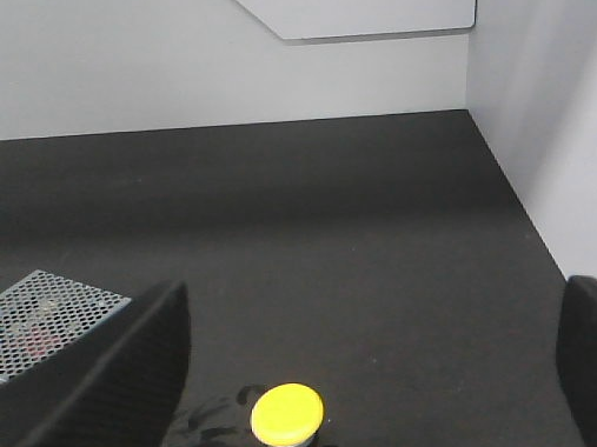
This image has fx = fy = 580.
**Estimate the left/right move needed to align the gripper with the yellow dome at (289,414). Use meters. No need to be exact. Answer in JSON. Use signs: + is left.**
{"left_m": 0.04}

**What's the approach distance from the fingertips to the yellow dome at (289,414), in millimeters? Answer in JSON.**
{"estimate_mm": 144}

